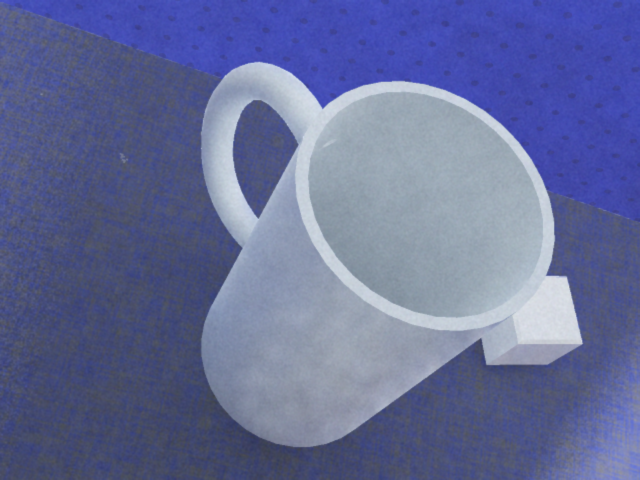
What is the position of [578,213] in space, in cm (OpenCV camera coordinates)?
(10.8, -1.1, 36.5)

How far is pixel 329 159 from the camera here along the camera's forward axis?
0.779 feet

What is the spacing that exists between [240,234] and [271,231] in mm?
69

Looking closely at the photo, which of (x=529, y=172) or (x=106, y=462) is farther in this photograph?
(x=106, y=462)

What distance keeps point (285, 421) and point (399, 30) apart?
1.895 feet

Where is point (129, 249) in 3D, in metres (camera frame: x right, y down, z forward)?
(-0.065, 0.003, 0.296)

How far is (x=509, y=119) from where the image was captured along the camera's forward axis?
85.9 centimetres

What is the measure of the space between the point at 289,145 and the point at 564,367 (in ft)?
0.439

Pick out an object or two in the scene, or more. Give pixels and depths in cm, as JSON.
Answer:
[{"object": "block", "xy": [536, 328], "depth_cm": 30.2}]

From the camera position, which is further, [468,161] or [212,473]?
[212,473]

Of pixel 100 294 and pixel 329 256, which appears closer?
pixel 329 256

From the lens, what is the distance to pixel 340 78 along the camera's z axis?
85.1cm

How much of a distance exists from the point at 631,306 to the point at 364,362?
0.182 meters

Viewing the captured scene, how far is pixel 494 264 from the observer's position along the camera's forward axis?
0.232 metres

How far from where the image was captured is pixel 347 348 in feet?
0.680

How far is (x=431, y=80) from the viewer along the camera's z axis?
0.830 metres

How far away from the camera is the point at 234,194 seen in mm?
279

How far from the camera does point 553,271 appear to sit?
0.347 metres
